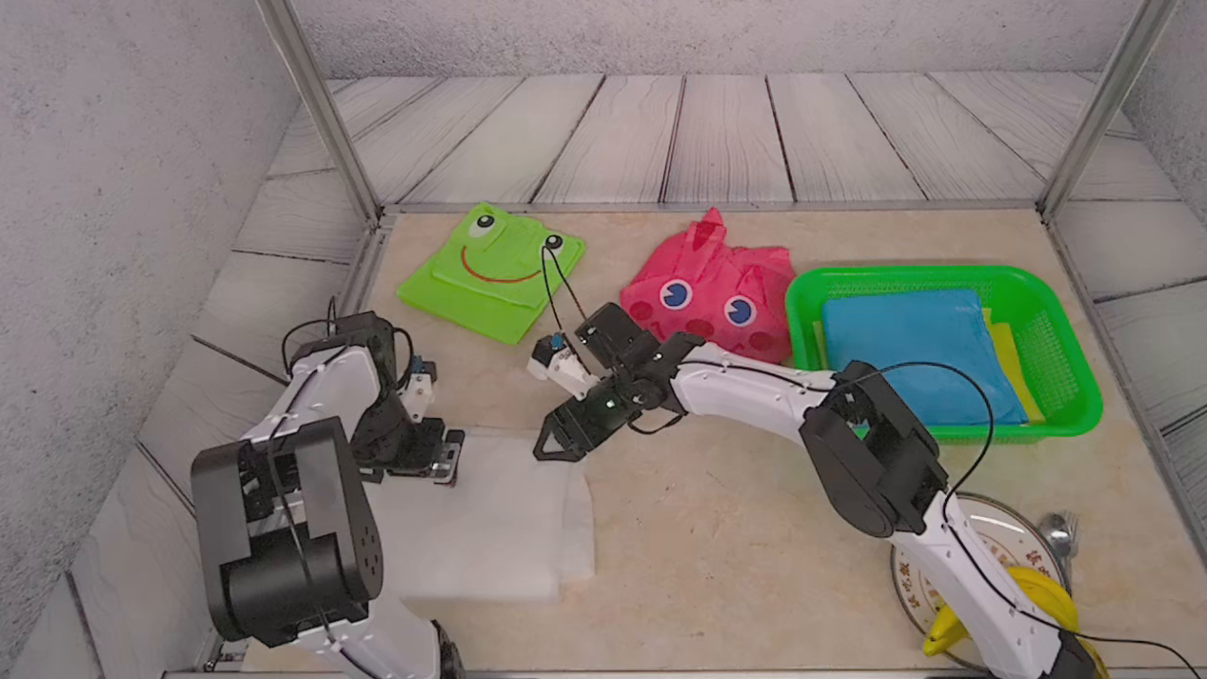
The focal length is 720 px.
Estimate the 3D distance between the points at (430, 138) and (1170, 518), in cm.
116.8
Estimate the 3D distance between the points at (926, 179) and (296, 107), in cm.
101.2
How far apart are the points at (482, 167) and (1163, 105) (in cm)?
102.0
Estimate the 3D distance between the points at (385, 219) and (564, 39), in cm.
48.2
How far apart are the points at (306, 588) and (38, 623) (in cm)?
36.7
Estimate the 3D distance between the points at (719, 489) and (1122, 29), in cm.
85.3
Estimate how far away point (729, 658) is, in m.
0.79
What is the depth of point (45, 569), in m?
0.63
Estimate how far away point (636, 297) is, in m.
1.09
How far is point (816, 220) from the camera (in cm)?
123.3
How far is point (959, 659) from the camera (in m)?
0.77
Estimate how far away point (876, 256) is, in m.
1.17
